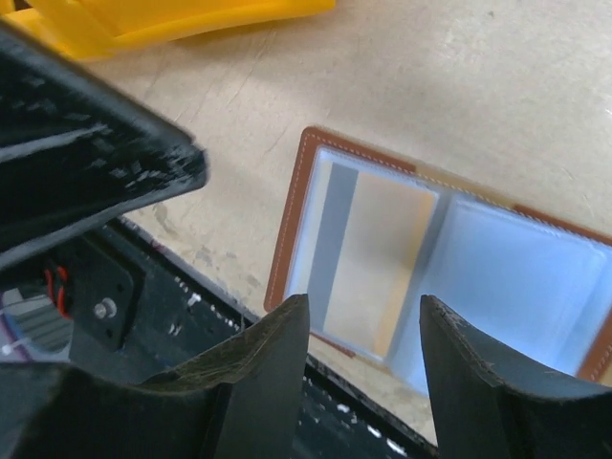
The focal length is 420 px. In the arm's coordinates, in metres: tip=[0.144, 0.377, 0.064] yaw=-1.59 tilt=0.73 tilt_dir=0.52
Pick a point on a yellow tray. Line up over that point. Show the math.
Yellow tray: pixel (88, 29)
Going straight down, the gripper lands at: (408, 273)
Error right in the picture ~ -0.131 m
Error up in the picture ~ 0.107 m
Picture right, in the arm's axes = (cos(yaw), sin(yaw)) = (cos(-1.59), sin(-1.59)) = (-0.019, -1.000)
Picture up, in the arm's axes = (-sin(yaw), cos(yaw)) = (1.000, -0.019)
Move = error right * picture right + error up * picture up = -0.131 * (-0.019, -1.000) + 0.107 * (1.000, -0.019) = (0.109, 0.129) m
Target = tip + move = (0.144, 0.377) + (0.109, 0.129) = (0.253, 0.506) m
Distance to move = sqrt(0.109**2 + 0.129**2) = 0.169 m
Lined up before the move (within 0.02 m)? 0.169 >= 0.02, so no
